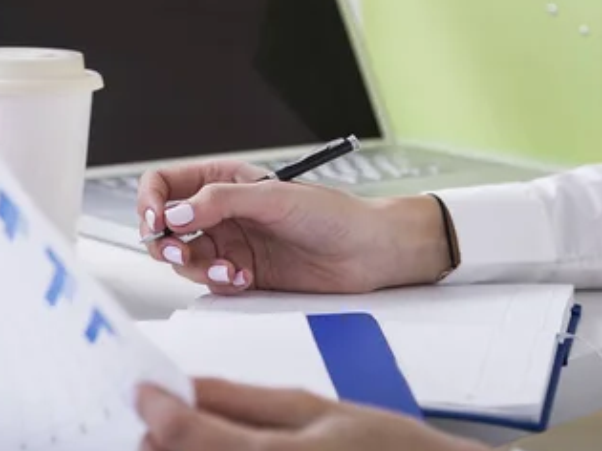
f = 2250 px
Which lies at a shorter distance from the camera: the black pen at pixel <295, 169> or the laptop keyboard at pixel <339, 171>? I'd say the black pen.
how far apart the laptop at pixel <172, 21> and the white notepad paper at pixel <429, 339>
Round it. I'd say 0.5 meters.
What's the as-the-crow-flies distance from the white paper coffee cup at pixel <31, 119> to the laptop keyboard at pixel <339, 171>? Round it. About 0.4 meters apart.
